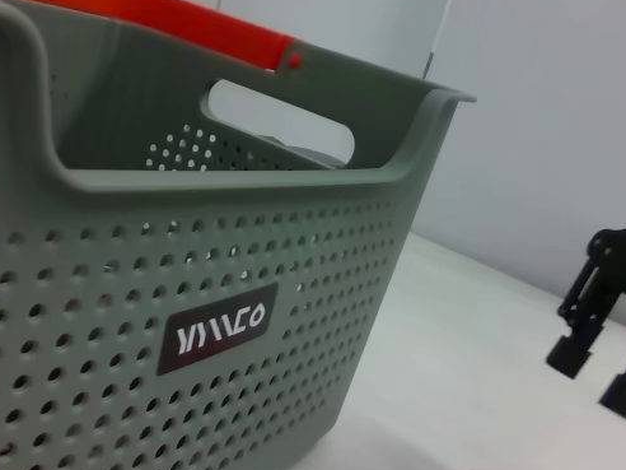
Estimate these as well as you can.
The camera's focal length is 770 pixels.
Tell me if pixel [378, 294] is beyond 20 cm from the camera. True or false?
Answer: True.
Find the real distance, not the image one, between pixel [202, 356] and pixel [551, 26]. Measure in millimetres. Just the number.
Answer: 689
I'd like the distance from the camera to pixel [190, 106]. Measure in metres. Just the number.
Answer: 0.487
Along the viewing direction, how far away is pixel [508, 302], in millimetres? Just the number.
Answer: 768
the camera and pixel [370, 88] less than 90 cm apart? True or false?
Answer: True.
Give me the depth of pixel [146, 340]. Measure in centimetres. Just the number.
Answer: 23.2
